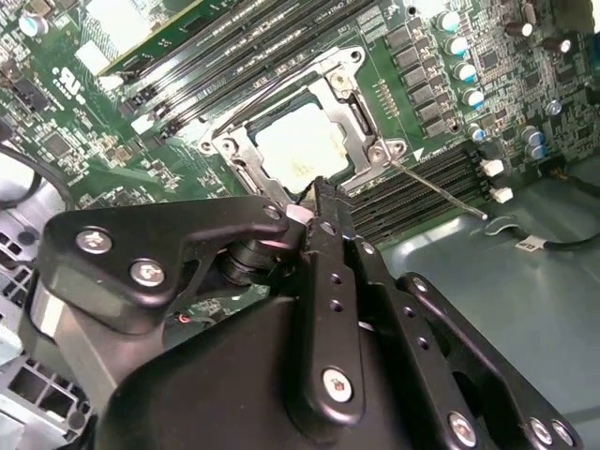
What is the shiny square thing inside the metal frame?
It is a computer processor sitting in its socket.

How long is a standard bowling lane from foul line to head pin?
60 feet, about 18.3 metres.

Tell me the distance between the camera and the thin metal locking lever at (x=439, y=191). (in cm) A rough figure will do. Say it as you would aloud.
twenty-two centimetres

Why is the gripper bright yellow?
It isn't yellow; it's black.

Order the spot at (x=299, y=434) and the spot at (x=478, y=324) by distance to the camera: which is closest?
the spot at (x=299, y=434)

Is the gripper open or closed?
The gripper looks closed, with its fingertips close together.

